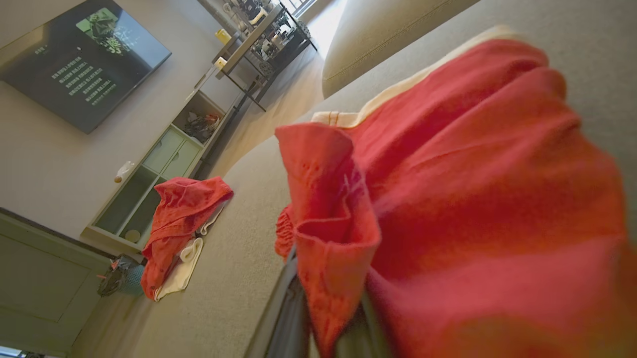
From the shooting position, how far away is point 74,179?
1.681m

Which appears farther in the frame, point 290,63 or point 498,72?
point 290,63

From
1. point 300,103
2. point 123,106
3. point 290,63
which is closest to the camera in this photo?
point 300,103

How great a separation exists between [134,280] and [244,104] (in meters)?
2.009

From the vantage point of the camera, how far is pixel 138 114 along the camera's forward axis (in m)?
2.059

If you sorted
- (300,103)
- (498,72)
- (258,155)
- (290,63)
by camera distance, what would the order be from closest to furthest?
(498,72) → (258,155) → (300,103) → (290,63)

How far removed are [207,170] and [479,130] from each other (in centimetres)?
242.0

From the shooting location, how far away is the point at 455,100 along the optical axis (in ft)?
0.420

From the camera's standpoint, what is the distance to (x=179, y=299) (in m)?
0.319

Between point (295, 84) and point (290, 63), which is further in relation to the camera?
point (290, 63)

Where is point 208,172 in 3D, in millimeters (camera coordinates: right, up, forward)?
(-978, 48, 2203)

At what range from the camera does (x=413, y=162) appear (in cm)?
12.6

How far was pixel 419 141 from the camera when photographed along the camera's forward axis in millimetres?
132

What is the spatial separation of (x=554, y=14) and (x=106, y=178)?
95.19 inches

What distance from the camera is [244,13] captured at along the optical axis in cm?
232.0

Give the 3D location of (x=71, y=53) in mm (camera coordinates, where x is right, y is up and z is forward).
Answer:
(-1840, 929, 1735)

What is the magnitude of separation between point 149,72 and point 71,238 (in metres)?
1.456

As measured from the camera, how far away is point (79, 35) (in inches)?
70.43

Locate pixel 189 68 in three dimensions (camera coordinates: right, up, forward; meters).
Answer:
(-1.315, 1.122, 2.488)

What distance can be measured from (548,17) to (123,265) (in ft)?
7.013

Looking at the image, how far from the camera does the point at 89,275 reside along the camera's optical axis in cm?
186.7

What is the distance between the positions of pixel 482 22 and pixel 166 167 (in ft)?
6.938

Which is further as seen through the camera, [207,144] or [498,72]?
[207,144]
